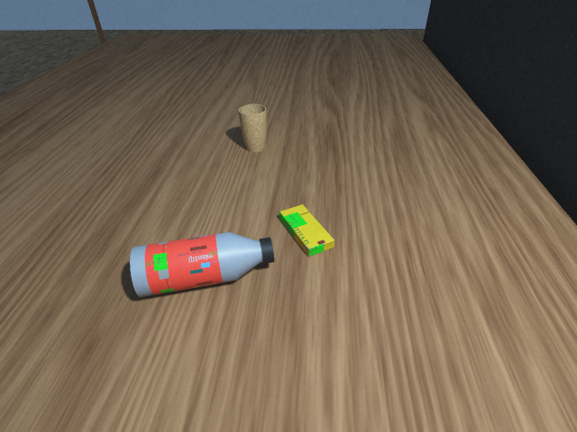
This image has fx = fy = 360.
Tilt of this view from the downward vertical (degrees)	51°
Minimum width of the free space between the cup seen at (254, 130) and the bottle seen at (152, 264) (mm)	265 mm
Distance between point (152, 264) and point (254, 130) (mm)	337 mm
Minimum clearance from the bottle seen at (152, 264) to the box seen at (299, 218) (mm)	44 mm
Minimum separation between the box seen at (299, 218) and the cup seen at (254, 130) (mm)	193 mm
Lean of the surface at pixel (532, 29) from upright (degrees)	0°
